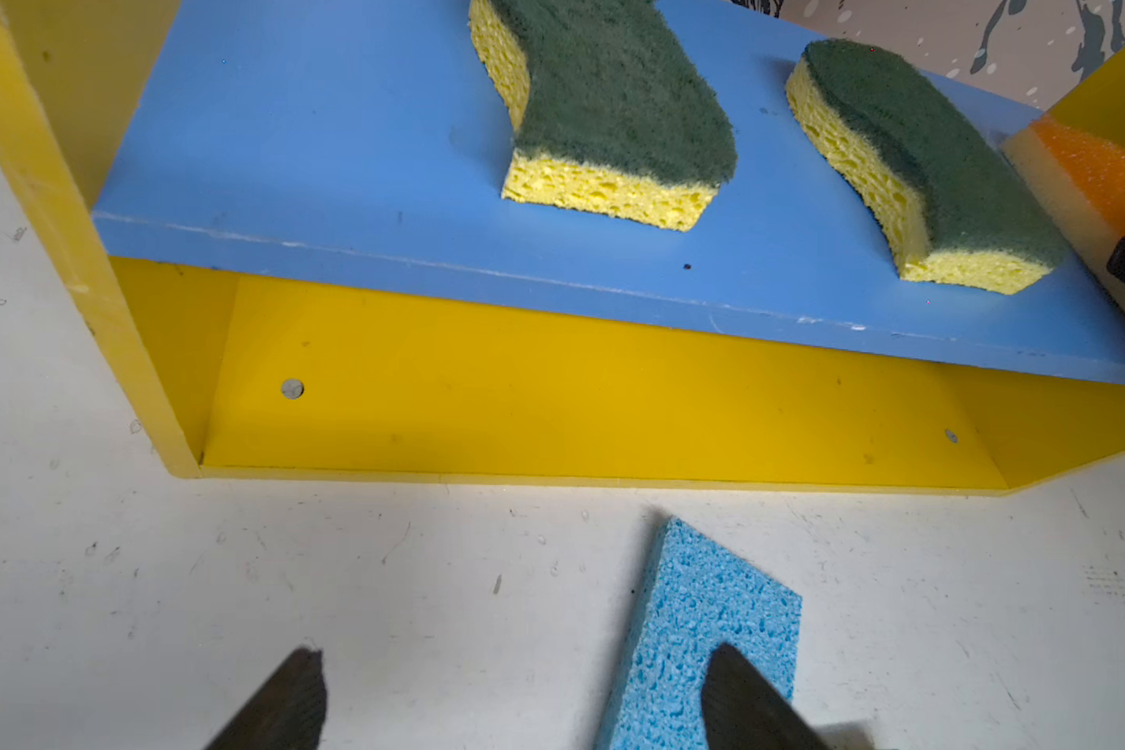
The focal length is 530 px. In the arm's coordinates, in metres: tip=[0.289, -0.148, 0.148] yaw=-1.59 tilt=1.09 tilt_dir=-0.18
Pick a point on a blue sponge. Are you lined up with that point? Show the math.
Blue sponge: pixel (711, 601)
Spot straight below the gripper: (395, 715)
Offset right in the picture: about 0.140 m
Offset up in the picture: about 0.043 m
Picture right, in the arm's axes = (cos(yaw), sin(yaw)) = (cos(-1.59), sin(-1.59)) = (-0.019, -1.000)
Picture up, in the arm's axes = (-sin(yaw), cos(yaw)) = (1.000, -0.019)
Move = offset right * picture right + offset up * picture up = 0.140 * (-0.019, -1.000) + 0.043 * (1.000, -0.019) = (0.040, -0.141) m
New position = tip + move = (0.289, -0.148) + (0.040, -0.141) = (0.329, -0.289) m
Length of the move = sqrt(0.040^2 + (-0.141)^2) = 0.147 m
Lined up (within 0.02 m)? 0.147 >= 0.02, so no
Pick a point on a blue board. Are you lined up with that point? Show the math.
Blue board: pixel (316, 147)
Spot straight below the gripper: (395, 715)
Offset right in the picture: about -0.053 m
Offset up in the picture: about 0.112 m
Picture right, in the arm's axes = (cos(yaw), sin(yaw)) = (cos(-1.59), sin(-1.59)) = (-0.019, -1.000)
Picture up, in the arm's axes = (-sin(yaw), cos(yaw)) = (1.000, -0.019)
Move = offset right * picture right + offset up * picture up = -0.053 * (-0.019, -1.000) + 0.112 * (1.000, -0.019) = (0.113, 0.051) m
New position = tip + move = (0.289, -0.148) + (0.113, 0.051) = (0.402, -0.097) m
Length of the move = sqrt(0.113^2 + 0.051^2) = 0.124 m
Lined up (within 0.02 m)? 0.124 >= 0.02, so no
